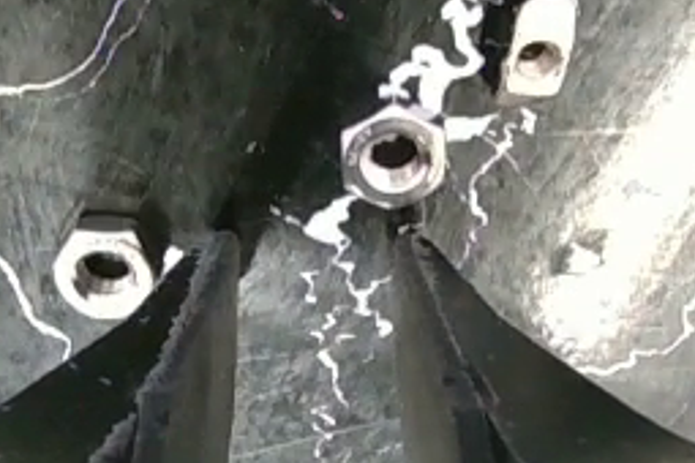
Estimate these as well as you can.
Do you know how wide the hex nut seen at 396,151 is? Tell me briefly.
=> Looks like 1.4 centimeters.
